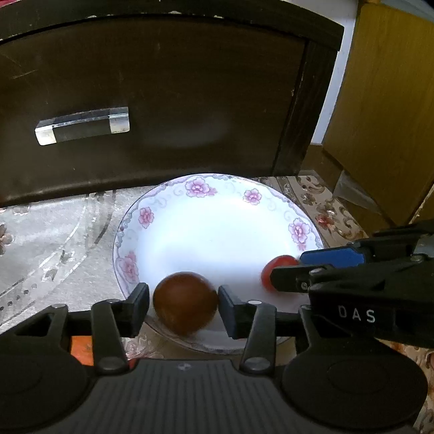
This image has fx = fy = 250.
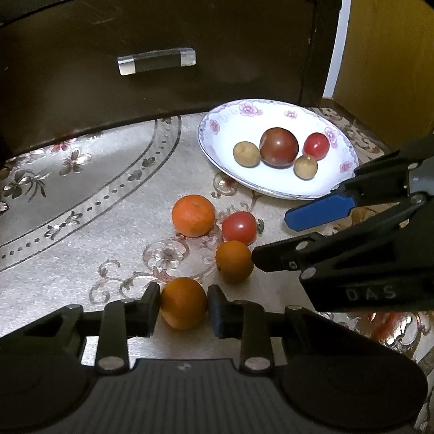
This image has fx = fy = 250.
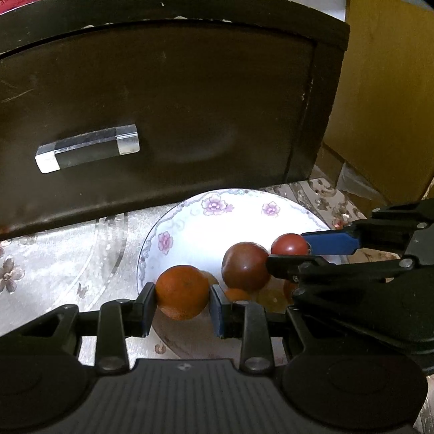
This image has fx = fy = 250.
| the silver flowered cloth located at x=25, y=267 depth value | 221 millimeters. |
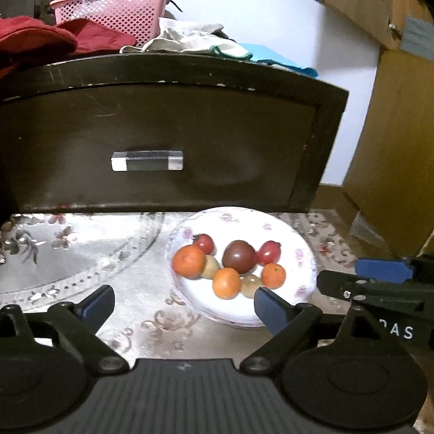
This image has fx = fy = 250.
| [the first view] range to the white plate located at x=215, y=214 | 254 millimeters. |
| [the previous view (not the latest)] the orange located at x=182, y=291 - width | 34 millimeters. |
